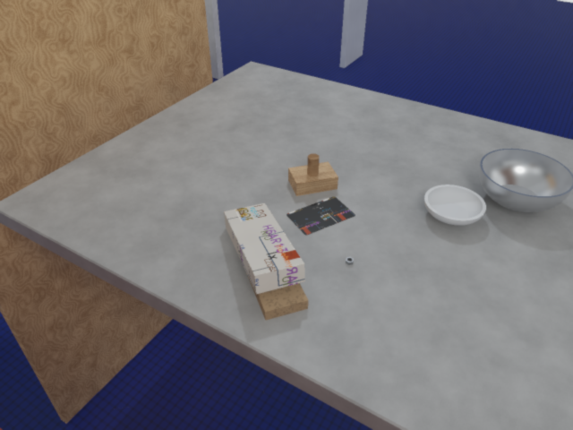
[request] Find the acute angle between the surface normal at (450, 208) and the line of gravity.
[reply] approx. 0°
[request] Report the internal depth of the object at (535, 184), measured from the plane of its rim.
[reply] approx. 46 mm
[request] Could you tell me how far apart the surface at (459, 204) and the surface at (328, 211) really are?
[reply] approx. 193 mm
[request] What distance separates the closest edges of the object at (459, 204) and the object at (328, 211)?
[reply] approx. 99 mm
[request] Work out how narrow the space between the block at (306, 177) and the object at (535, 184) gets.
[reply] approx. 204 mm
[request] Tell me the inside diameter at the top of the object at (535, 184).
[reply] approx. 120 mm
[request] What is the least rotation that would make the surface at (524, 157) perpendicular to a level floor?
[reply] approx. 9°
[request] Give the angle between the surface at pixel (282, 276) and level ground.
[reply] approx. 81°
